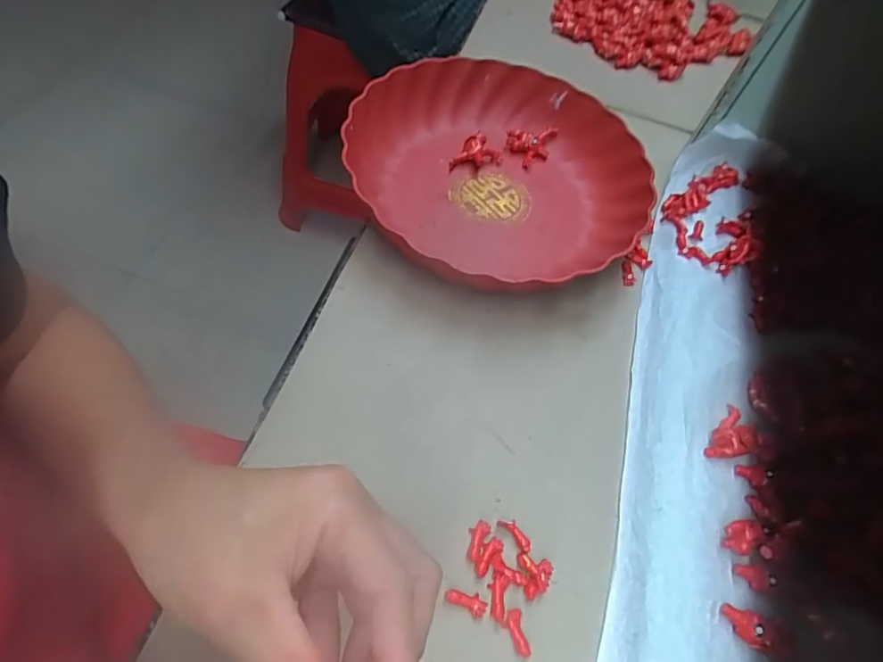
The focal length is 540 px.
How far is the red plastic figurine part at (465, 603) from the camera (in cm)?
29.5
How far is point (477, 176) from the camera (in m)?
0.419
